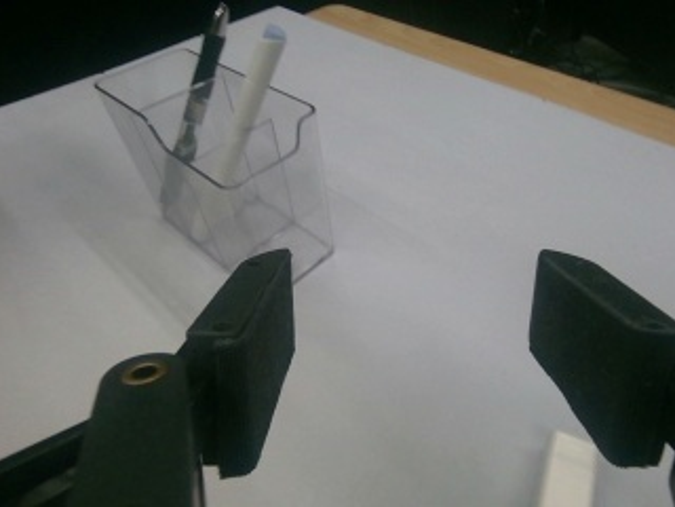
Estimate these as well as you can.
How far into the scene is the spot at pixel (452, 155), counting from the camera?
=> 36.3 cm
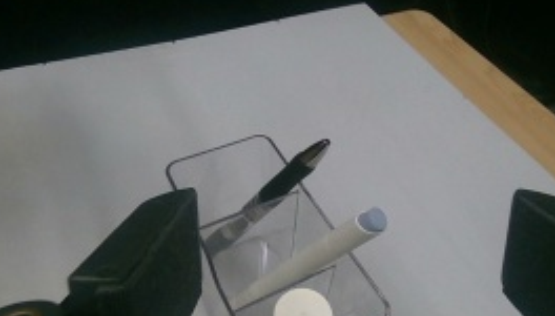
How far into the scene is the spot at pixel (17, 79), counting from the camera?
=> 45.1 cm
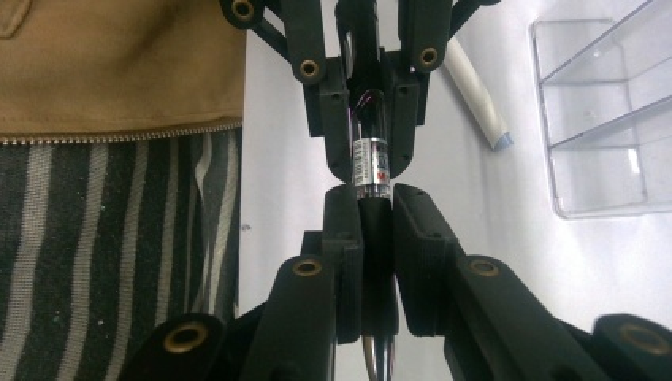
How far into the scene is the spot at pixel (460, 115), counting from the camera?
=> 20.9 cm
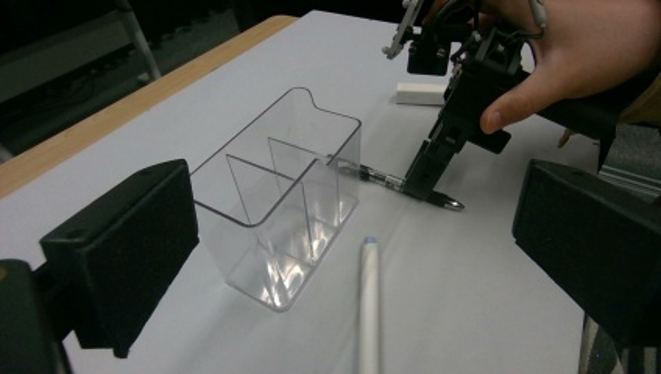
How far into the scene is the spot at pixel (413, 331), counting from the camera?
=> 23.0 cm
